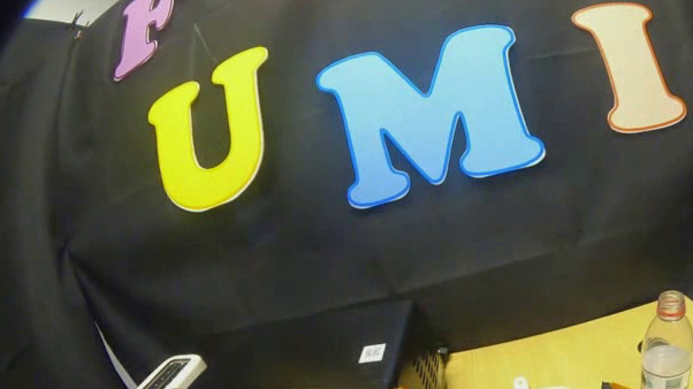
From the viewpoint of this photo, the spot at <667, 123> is 0.438 m away.
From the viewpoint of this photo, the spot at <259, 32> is 0.656 m away.
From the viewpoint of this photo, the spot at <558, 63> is 0.499 m away.
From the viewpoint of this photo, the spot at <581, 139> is 0.496 m away.
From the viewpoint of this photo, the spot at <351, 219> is 0.623 m away.
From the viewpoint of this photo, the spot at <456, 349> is 0.608 m away.
